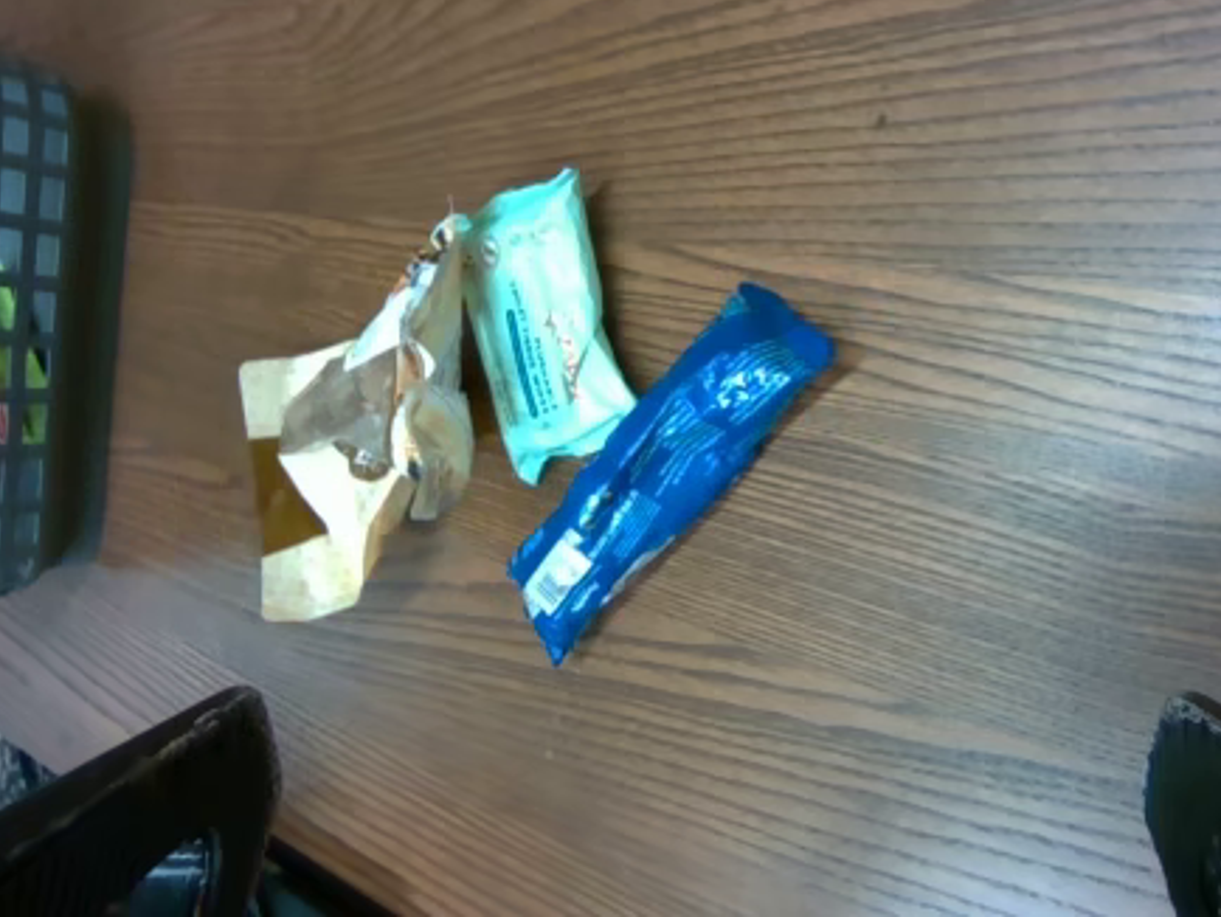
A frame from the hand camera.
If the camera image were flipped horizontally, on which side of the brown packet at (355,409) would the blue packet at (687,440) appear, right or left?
left

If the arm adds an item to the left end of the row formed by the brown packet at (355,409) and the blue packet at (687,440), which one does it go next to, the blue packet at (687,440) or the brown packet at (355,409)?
the brown packet

